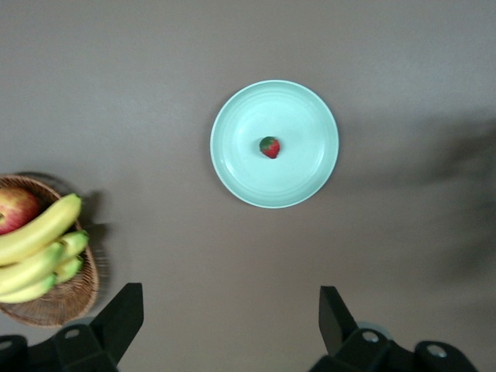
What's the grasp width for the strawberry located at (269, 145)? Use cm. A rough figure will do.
3cm.

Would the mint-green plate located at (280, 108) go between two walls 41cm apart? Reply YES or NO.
YES.

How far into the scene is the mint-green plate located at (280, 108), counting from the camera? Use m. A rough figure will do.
0.47m.

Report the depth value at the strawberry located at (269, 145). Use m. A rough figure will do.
0.46m.

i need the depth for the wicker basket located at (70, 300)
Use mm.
539mm.

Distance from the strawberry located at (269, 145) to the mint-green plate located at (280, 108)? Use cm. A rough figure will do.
6cm.

